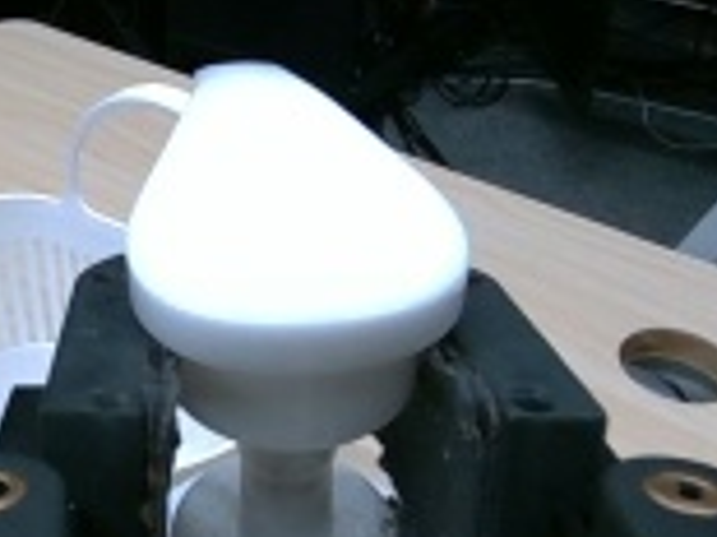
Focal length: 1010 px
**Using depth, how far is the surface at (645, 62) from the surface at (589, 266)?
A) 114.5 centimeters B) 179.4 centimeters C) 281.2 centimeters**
B

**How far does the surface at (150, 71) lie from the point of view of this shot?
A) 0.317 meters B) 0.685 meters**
B

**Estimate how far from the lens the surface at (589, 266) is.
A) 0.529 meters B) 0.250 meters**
A

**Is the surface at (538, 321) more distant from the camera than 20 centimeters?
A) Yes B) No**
A

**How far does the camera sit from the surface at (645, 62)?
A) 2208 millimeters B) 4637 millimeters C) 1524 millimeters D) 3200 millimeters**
A

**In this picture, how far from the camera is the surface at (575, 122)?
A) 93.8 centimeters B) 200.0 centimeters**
B

